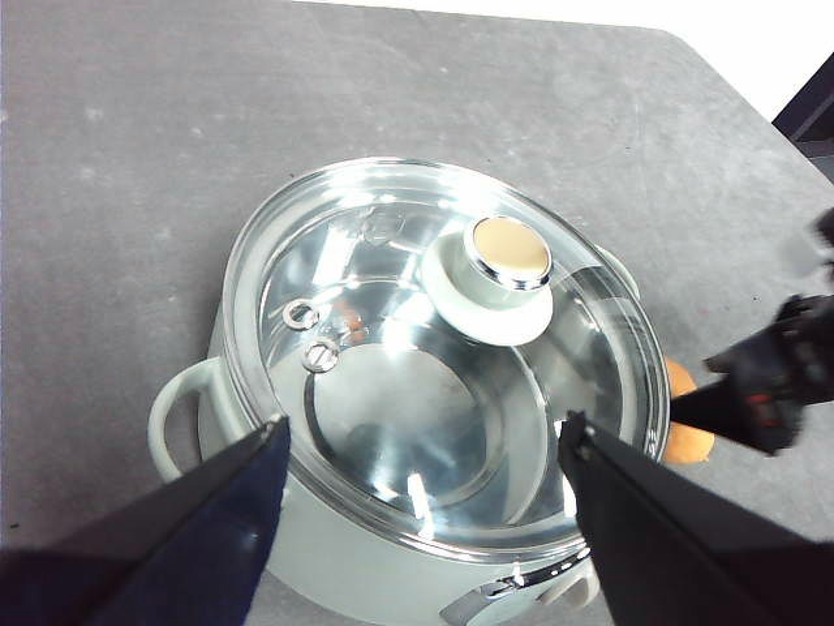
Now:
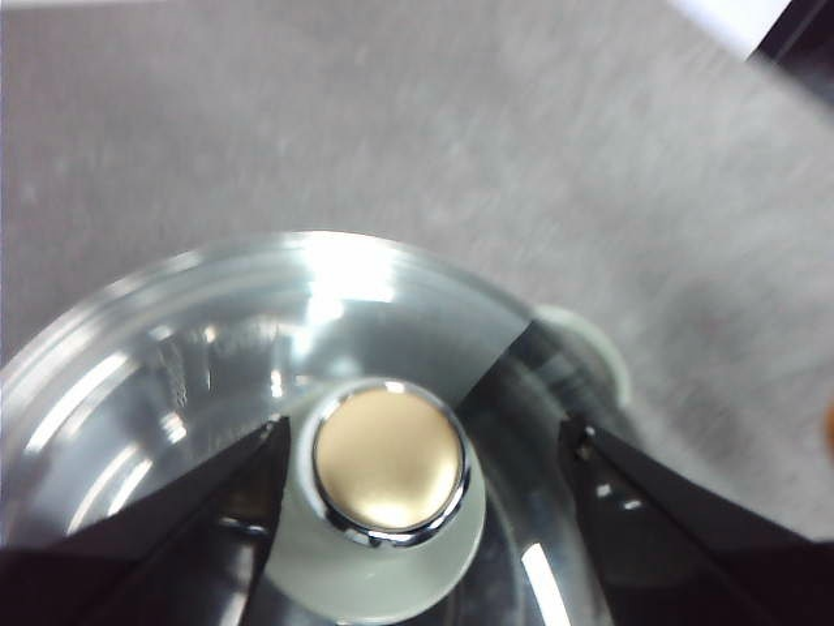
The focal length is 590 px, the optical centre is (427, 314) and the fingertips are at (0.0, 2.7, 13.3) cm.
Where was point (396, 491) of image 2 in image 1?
[516, 263]
